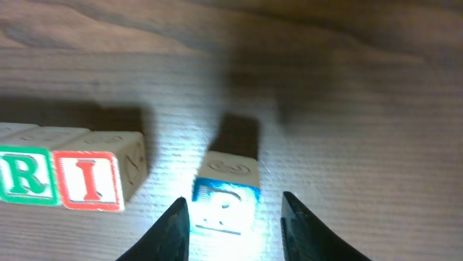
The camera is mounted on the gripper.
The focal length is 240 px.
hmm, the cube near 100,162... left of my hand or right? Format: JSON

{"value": "left"}

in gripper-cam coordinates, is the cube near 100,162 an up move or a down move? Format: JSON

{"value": "up"}

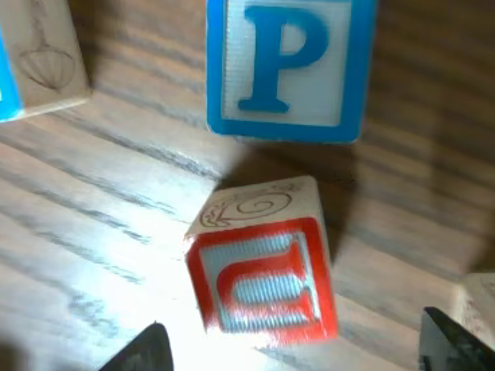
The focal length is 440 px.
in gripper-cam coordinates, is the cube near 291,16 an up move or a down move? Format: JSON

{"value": "up"}

